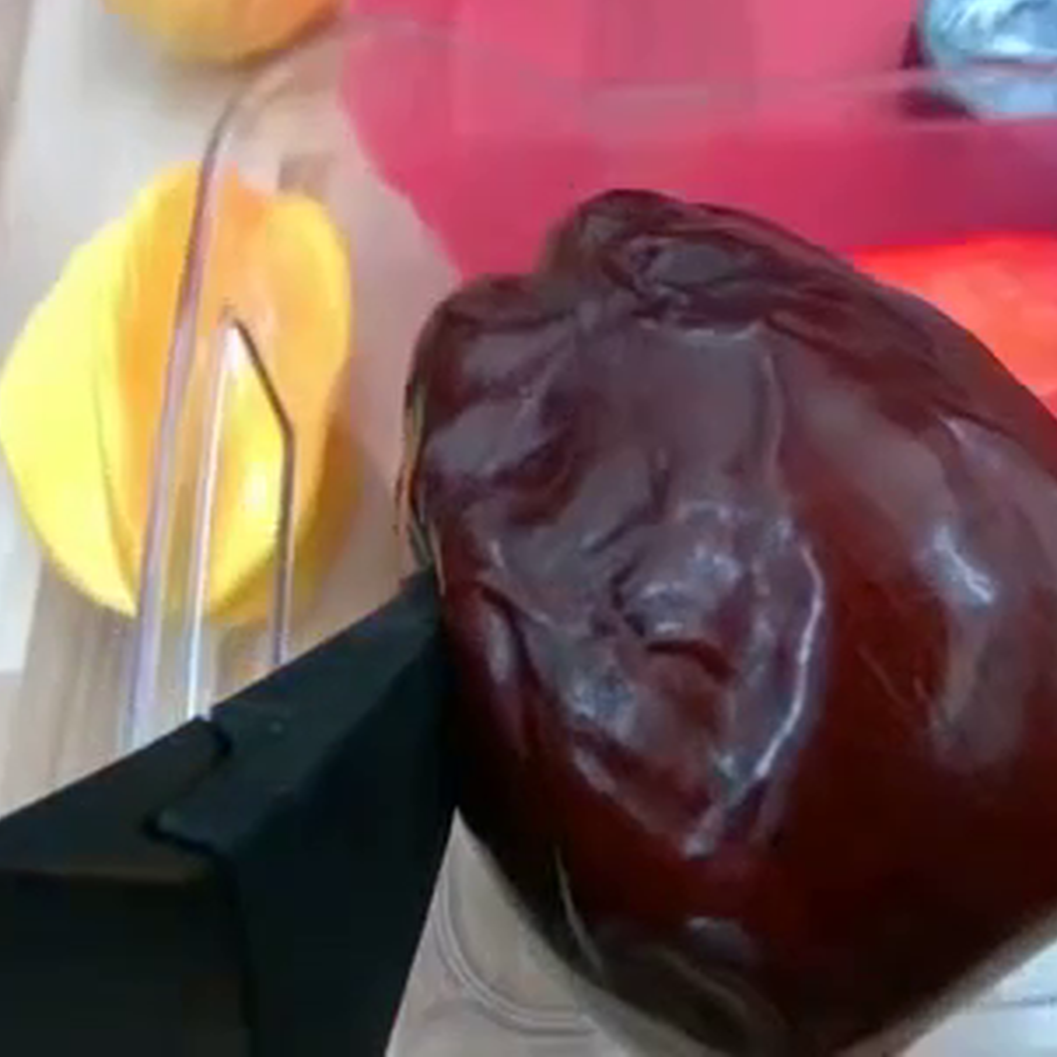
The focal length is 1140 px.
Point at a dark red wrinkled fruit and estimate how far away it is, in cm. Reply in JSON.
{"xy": [789, 687], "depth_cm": 8.4}
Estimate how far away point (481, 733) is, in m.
0.093
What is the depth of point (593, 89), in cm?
30.8
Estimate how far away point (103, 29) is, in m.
0.329
